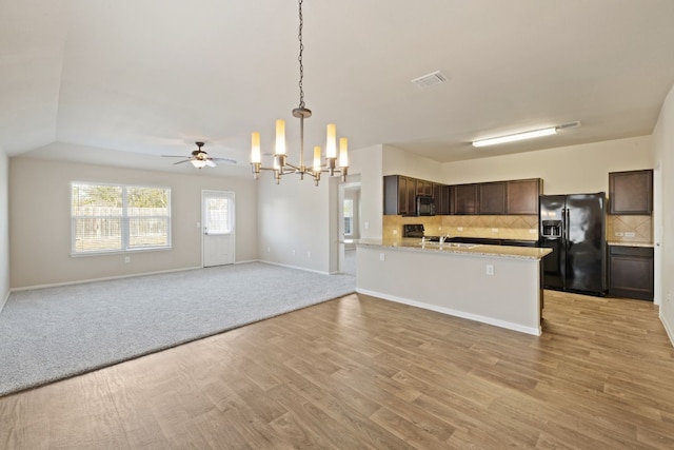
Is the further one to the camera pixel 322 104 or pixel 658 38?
pixel 322 104

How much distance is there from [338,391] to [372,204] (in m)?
4.01

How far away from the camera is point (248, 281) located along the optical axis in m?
6.24

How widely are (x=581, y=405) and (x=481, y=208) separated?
4.99 meters

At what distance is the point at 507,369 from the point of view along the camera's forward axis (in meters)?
2.68

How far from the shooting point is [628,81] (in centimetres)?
303

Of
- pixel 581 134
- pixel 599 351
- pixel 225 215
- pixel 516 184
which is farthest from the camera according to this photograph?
pixel 225 215

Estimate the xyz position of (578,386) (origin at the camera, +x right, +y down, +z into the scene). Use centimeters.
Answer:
(191, 128, 239)

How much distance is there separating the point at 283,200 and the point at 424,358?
20.1 feet

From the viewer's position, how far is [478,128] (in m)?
4.55

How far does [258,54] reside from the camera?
257 centimetres

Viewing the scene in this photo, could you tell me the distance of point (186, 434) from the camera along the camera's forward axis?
1.90 metres

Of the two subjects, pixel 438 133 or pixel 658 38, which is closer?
pixel 658 38

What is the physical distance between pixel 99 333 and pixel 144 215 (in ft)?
14.2

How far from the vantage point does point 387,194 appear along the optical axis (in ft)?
18.7

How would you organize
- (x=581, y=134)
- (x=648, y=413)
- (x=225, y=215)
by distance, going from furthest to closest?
1. (x=225, y=215)
2. (x=581, y=134)
3. (x=648, y=413)

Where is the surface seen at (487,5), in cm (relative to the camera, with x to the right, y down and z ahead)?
(99, -144, 199)

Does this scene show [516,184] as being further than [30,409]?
Yes

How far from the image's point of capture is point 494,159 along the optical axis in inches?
262

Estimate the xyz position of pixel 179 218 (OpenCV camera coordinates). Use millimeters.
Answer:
(-4002, -161, 7684)

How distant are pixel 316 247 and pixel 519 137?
467 cm

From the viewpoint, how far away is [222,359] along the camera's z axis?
2891 millimetres

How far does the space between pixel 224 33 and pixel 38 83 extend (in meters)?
2.09
